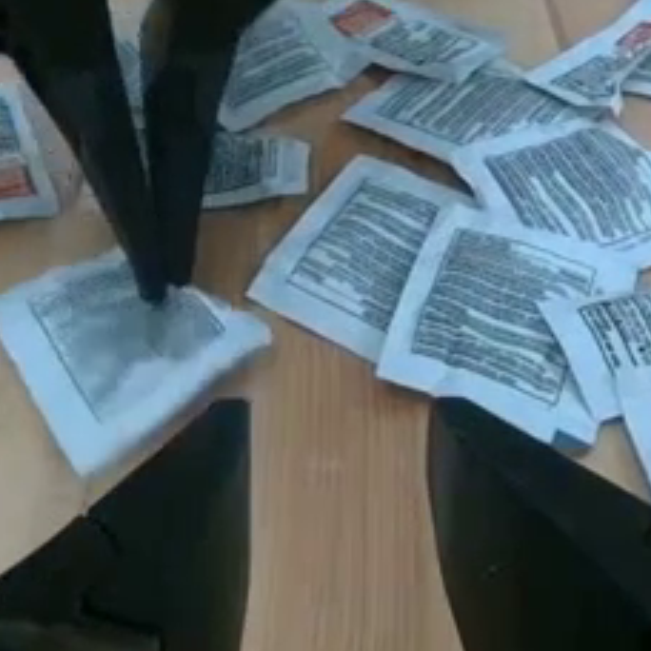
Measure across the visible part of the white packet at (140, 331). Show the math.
Physical span ≈ 4.6 cm
Opposite edges: (32, 393), (206, 294)
Apparent span = √((206 - 32)² + (393 - 294)²) = 200 px
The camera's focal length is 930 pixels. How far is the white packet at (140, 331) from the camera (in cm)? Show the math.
Distance = focal length · physical span / apparent span = 930 · 4.6 / 200 = 21.4 cm
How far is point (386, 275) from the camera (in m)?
0.219
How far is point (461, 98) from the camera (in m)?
0.260
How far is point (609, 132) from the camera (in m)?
0.245
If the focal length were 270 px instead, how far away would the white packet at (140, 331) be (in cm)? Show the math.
Distance = focal length · physical span / apparent span = 270 · 4.6 / 200 = 6.2 cm
